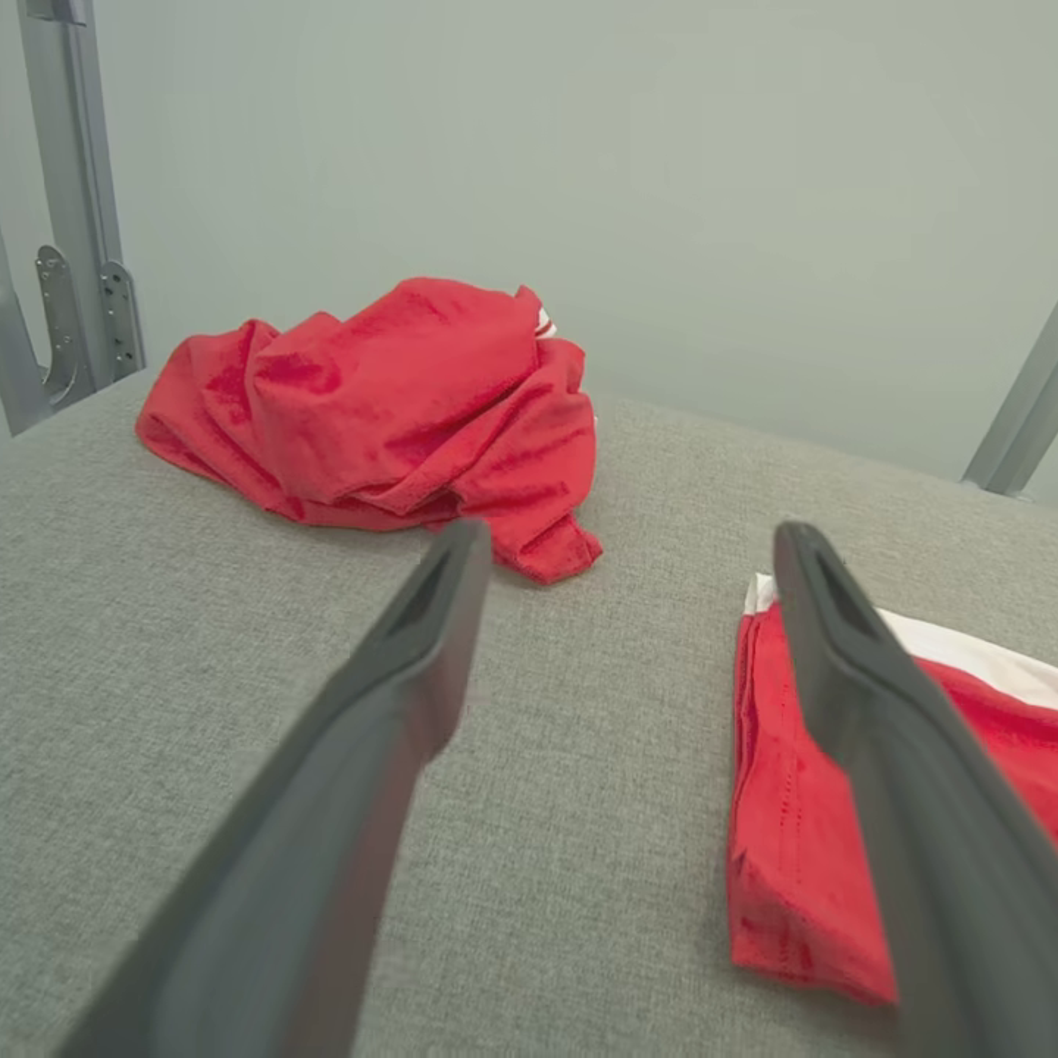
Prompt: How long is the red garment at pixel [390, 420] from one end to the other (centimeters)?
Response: Around 19.5 centimeters, longest side.

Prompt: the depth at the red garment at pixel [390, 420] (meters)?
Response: Roughly 0.266 meters from the viewpoint.

